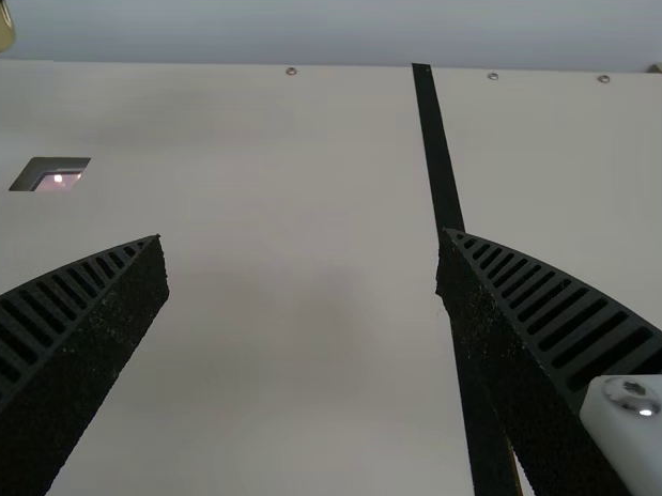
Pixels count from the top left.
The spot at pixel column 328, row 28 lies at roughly 56 cm from the camera.
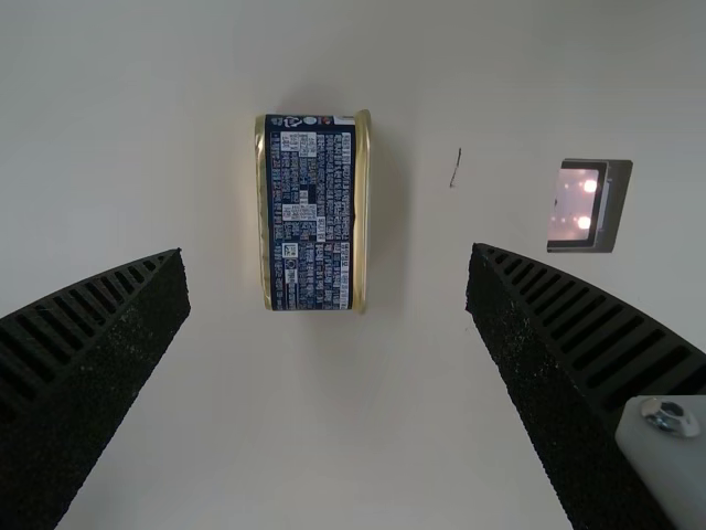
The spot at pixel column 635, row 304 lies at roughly 32 cm from the camera.
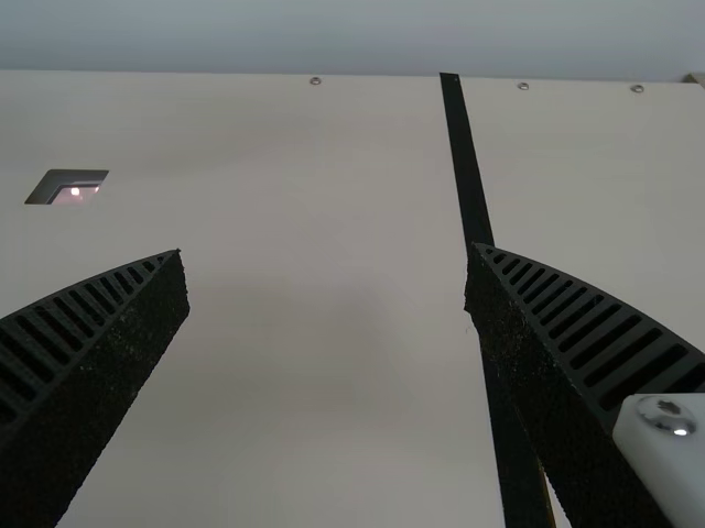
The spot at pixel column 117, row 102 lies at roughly 51 cm from the camera.
